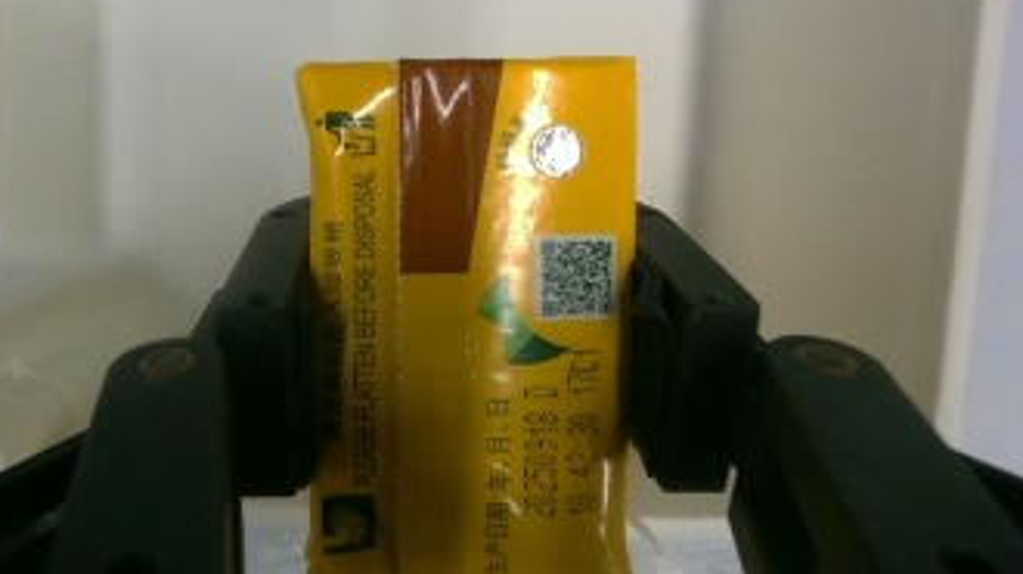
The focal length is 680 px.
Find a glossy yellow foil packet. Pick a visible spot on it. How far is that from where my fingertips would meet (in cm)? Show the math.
Where the fingertips would meet: pixel (473, 268), depth: about 11.2 cm
Glossy yellow foil packet: pixel (472, 150), depth: about 8.2 cm
Forward = object depth - fingertip depth = 8.2 - 11.2 = -3.0 cm
Right of the fingertips: about -0.2 cm
Down from the fingertips: about -1.6 cm
Total distance = sqrt(forward^2 + right^2 + down^2) = sqrt((-3.0)^2 + (-0.2)^2 + (-1.6)^2) = 3.4 cm
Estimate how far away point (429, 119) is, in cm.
8.2
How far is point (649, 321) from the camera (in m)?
0.082
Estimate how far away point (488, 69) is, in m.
0.083
